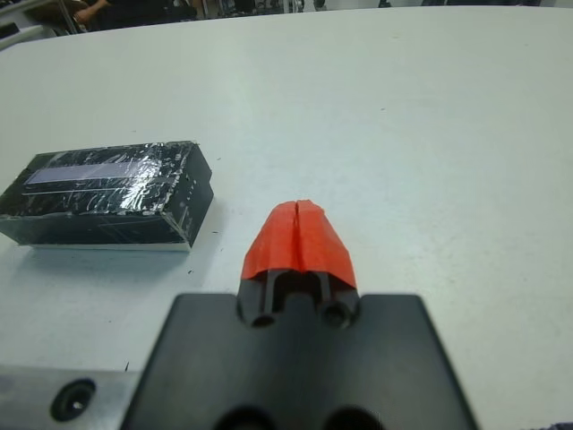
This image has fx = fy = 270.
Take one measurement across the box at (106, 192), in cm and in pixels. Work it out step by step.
Actual span ≈ 5.8 cm
Opposite edges: (106, 147), (106, 245)
Span in the image = 245 − 147 = 98 px
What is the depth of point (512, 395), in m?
0.09
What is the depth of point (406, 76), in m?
0.28
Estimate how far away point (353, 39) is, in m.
0.37
